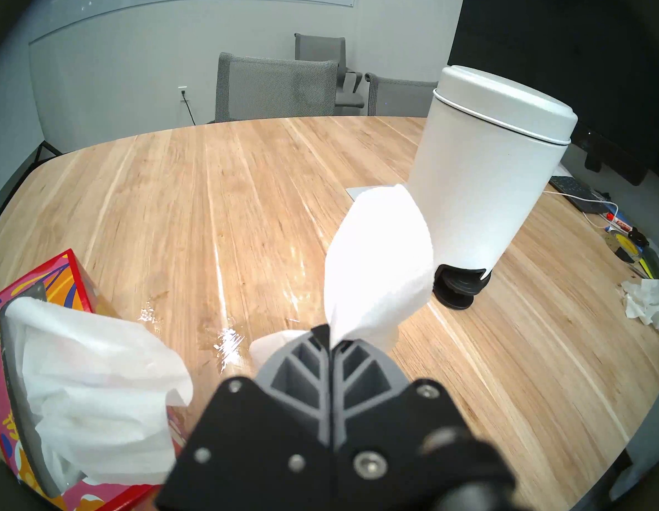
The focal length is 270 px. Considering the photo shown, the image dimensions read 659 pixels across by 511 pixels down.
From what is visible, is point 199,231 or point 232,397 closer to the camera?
point 232,397

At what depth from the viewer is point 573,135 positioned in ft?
2.503

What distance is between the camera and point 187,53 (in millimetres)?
1894

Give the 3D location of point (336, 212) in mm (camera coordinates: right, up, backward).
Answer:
(13, 81, -506)

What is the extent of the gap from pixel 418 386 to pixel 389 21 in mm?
3127

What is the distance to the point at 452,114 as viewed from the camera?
0.880 feet

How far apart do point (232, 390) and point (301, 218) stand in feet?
1.385

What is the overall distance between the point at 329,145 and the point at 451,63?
1.004 m

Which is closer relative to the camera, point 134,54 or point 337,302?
point 337,302

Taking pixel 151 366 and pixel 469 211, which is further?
pixel 469 211

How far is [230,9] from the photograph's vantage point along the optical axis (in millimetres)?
1781

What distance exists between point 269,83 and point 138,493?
45.36 inches

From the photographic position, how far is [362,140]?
2.615 feet

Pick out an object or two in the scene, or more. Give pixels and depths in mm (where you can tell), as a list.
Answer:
- smooth wood-grain worktop (171, 202): 477 mm
- glossy wet spill (228, 340): 298 mm
- red box (61, 290)
- tissue (378, 264): 119 mm

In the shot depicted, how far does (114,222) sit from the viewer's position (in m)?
0.423

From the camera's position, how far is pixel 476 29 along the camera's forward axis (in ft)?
3.311

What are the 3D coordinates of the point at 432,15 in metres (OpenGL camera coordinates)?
(1.004, 2.367, -2.254)

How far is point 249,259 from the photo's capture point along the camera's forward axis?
39.4cm
